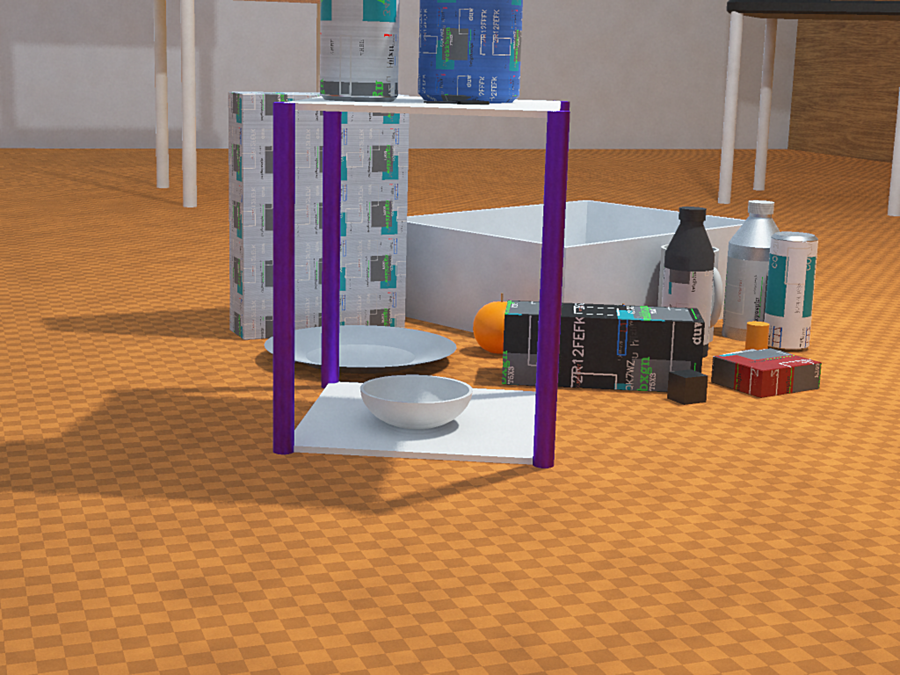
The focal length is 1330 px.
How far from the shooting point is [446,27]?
1.127 m

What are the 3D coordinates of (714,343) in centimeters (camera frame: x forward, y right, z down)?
(157.8, 31.3, 0.7)

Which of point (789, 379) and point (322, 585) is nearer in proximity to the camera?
point (322, 585)

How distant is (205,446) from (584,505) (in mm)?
330

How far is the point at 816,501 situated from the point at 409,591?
1.190 ft

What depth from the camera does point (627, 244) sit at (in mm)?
1558

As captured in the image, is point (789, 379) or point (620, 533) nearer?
point (620, 533)

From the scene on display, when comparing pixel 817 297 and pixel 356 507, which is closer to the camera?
pixel 356 507

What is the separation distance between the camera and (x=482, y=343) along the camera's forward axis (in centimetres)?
147.4

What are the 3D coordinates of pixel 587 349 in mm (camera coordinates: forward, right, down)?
(1338, 138, 12)

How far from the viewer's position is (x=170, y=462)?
3.517 ft

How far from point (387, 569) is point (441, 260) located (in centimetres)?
79.7

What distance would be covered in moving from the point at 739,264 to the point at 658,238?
0.329ft

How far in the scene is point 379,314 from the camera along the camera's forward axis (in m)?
1.588

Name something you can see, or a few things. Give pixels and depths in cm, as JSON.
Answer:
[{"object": "key", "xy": [460, 102], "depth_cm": 110.2}, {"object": "cylinder", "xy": [757, 336], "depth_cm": 151.4}]

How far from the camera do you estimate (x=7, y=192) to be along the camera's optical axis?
290.8 centimetres

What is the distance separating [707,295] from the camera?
4.869ft

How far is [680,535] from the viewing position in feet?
3.086
